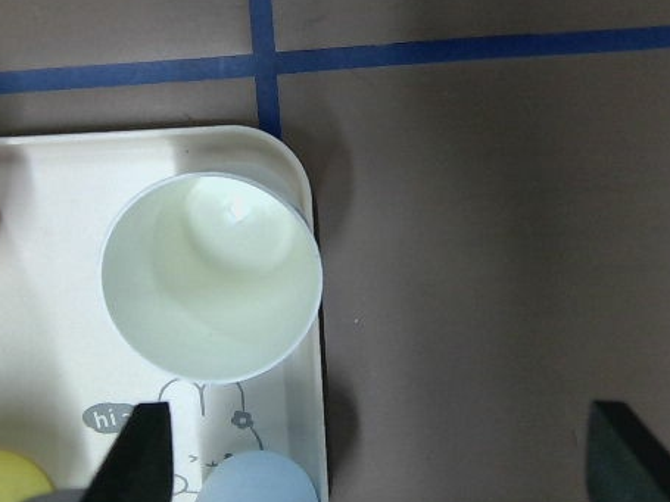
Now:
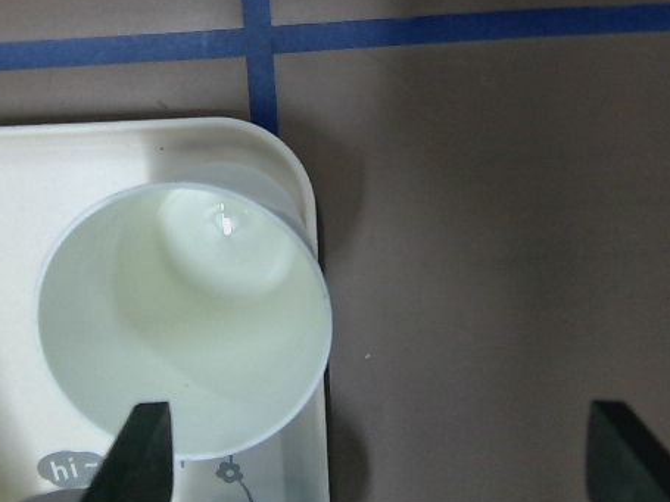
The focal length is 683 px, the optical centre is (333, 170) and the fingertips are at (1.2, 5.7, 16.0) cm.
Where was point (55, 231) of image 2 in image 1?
[100, 220]
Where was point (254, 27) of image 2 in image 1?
[261, 53]
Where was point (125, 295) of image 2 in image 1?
[160, 266]
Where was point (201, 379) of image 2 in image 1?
[220, 330]
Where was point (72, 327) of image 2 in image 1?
[120, 287]
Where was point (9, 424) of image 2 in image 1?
[59, 381]
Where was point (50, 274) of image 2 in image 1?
[104, 244]
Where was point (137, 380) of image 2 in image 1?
[171, 331]
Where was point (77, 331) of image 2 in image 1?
[124, 291]
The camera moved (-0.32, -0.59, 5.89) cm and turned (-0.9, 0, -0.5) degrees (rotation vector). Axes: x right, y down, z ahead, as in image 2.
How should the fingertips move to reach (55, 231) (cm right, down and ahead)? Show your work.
In image 1: (100, 220)
Lens distortion: small
With the camera's turn undone = (100, 220) rotated by (0.9, 0, 0.5) degrees = (100, 207)
Parallax in x = 100 - 55 = 45 px
Pixels from centre = 100 - 333 = -233 px
Depth = (focal length * move right - pixels from centre * move ahead) / parallax = (683 * (-0.32) - (-233) * 5.89) / 45 = (-218.56 - (-1372.37)) / 45 = 1153.81 / 45 = 25.6 cm
Right of the camera = (x - centre x) * depth / focal length = (55 - 333) * 25.6 / 683 = -10.4 cm
Down from the camera = (y - centre y) * depth / focal length = (231 - 170) * 25.6 / 683 = 2.3 cm
From the fingertips = (right, down, depth) - fingertips = (-10.4, 2.3, 25.6) - (1.2, 5.7, 16.0) = (-11.6, -3.4, 9.6) cm
If I closed now, would that point be between the fingertips? no
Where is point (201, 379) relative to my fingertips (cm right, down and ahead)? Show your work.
In image 1: (220, 330)
Lens distortion: small
With the camera's turn undone = (220, 330) rotated by (0.9, 0, 0.5) degrees = (219, 318)
Parallax in y = 318 - 379 = -61 px
Pixels from centre = 318 - 170 = 148 px
Depth = (focal length * move down - pixels from centre * move ahead) / parallax = (683 * (-0.59) - 148 * 5.89) / (-61) = (-402.97 - 871.72) / (-61) = -1274.69 / (-61) = 20.9 cm
Right of the camera = (x - centre x) * depth / focal length = (201 - 333) * 20.9 / 683 = -4.0 cm
Down from the camera = (y - centre y) * depth / focal length = (379 - 170) * 20.9 / 683 = 6.4 cm
From the fingertips = (right, down, depth) - fingertips = (-4.0, 6.4, 20.9) - (1.2, 5.7, 16.0) = (-5.2, 0.7, 4.9) cm
If I closed now, would that point be between the fingertips? no
